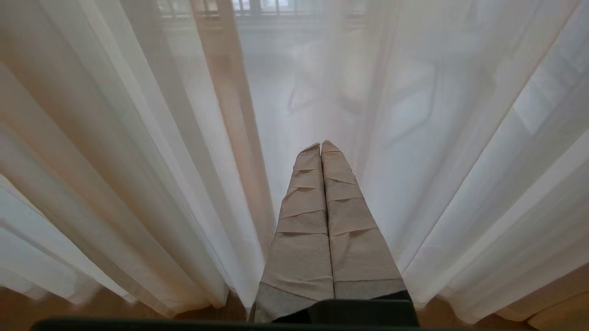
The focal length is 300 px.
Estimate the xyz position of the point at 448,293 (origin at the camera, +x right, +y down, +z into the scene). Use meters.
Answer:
(0.517, 0.433, 1.004)

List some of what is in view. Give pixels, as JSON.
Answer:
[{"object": "sheer", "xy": [460, 183]}]

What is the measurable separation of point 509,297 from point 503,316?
0.20 meters

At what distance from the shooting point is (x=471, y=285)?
0.94 meters

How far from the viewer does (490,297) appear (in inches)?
35.88

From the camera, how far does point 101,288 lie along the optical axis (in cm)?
118.2

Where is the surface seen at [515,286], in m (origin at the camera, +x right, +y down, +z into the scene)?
(0.616, 0.338, 0.829)

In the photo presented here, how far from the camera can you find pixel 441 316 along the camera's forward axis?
1.03 m

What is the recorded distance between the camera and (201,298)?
3.453 feet

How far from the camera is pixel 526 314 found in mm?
959

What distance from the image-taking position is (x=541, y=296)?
0.88m

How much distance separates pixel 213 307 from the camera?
1.07m

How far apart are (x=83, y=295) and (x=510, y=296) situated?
1.49 meters
